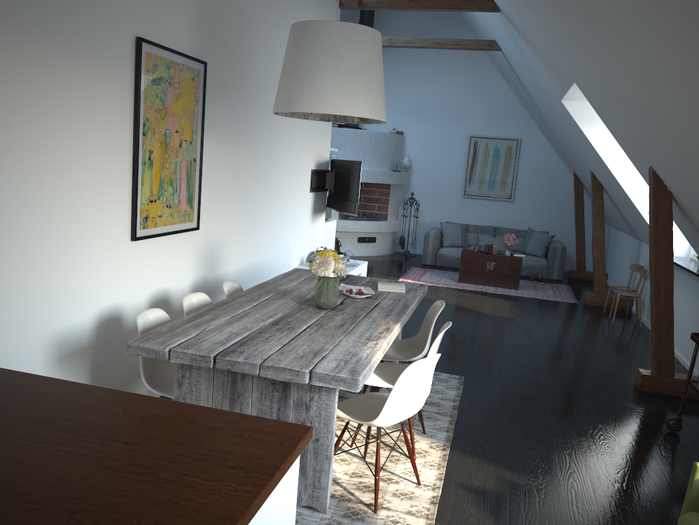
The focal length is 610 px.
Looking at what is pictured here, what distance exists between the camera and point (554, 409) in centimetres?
453

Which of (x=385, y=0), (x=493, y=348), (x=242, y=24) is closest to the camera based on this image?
(x=242, y=24)

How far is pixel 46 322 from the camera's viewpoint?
3.04m

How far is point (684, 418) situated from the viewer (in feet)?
15.0

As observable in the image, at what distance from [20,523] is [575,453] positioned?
3.41m

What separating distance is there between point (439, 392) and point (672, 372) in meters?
2.03

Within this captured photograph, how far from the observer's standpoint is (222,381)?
2.99m

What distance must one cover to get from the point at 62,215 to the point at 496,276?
23.7 feet

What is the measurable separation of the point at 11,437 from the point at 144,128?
7.90 feet

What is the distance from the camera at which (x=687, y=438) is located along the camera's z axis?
13.8ft

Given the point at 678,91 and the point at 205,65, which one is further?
the point at 205,65

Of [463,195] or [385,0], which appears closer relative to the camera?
[385,0]

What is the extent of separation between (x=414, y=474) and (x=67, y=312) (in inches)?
81.8

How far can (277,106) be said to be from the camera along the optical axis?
3.52 metres

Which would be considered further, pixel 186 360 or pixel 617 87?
pixel 617 87

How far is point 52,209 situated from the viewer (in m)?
2.99

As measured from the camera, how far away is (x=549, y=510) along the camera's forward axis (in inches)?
124

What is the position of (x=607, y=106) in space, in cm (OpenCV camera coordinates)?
(212, -127, 496)

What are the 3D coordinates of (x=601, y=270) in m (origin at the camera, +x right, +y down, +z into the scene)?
(3.52, 0.11, 8.44)

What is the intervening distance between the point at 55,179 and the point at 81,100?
0.44m

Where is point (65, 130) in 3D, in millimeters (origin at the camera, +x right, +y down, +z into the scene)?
(-1414, -659, 3019)

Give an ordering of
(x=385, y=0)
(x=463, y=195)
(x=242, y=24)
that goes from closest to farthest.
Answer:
(x=242, y=24)
(x=385, y=0)
(x=463, y=195)

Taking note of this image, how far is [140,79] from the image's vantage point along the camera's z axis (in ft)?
11.5
